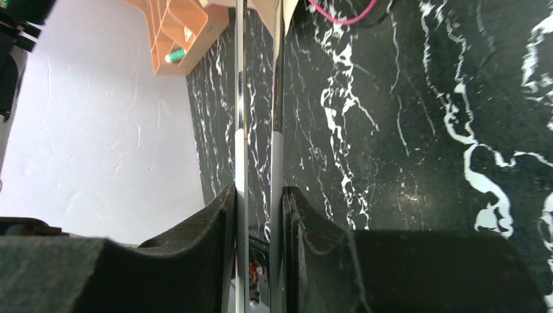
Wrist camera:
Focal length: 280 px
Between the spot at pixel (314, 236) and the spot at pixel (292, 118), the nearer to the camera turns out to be the spot at pixel (314, 236).
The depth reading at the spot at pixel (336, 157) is 12.8 inches.
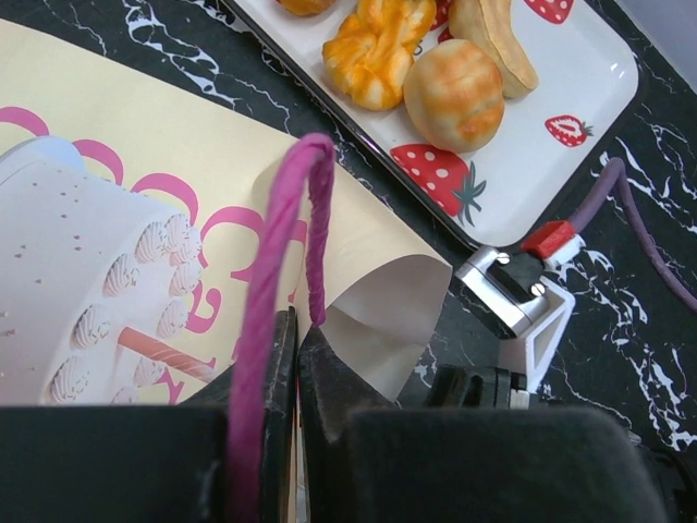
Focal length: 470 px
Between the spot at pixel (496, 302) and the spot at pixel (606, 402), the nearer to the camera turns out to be the spot at pixel (496, 302).
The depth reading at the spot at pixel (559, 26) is 17.6 inches.
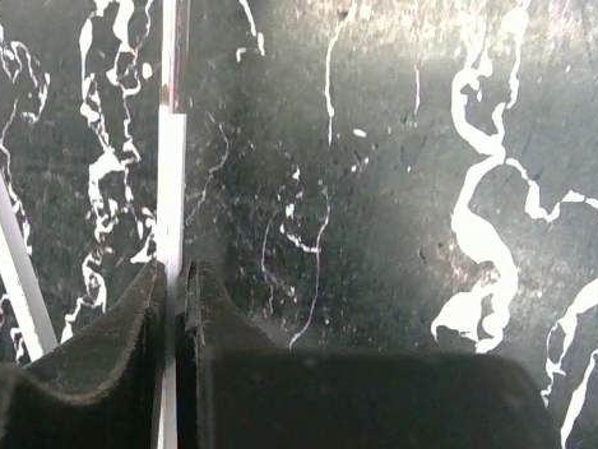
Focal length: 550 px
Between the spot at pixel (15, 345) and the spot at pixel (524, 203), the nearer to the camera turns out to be the spot at pixel (524, 203).
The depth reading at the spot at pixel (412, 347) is 8.3 inches.
